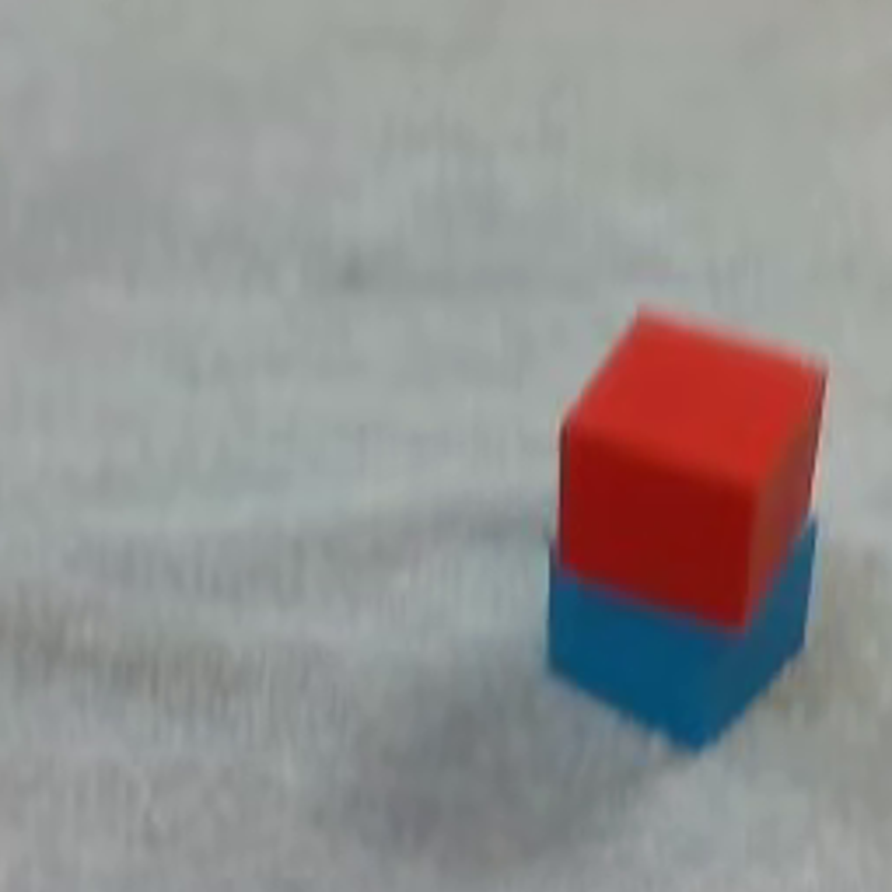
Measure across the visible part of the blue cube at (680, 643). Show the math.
Actual span ~ 5.4 cm
Endpoints: (550, 664), (803, 625)
Span in pixels = sqrt((803 - 550)**2 + (664 - 625)**2) = 256 px
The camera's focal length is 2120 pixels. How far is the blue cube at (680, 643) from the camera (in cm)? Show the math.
Depth = focal length * actual span / span in pixels = 2120 * 5.4 / 256 = 44.7 cm
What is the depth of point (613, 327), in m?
0.543
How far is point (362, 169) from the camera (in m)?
0.593
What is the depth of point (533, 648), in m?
0.463
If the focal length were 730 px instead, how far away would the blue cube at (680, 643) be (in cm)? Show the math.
Depth = focal length * actual span / span in pixels = 730 * 5.4 / 256 = 15.4 cm
